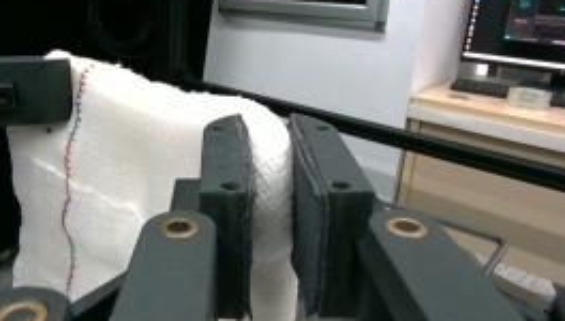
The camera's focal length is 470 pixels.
Measure the spot at pixel 411,41 to the spot at pixel 551,65, straight line. Give it in inches. Just the number.
20.3
I need the actual distance from the spot at pixel 482,294 to the spot at pixel 542,118, not the on-screen one. Give it in inches. Just the number.
53.6
Could you estimate how far the spot at pixel 313,292 is from the camera? Give it in inches. Just the number.
3.4
The spot at pixel 482,294 is how far from the camera? Give it in inches. Just the number.
2.4
Which of the spot at pixel 542,118 or the spot at pixel 551,65 is the shorter distance from the camera?
spot at pixel 542,118
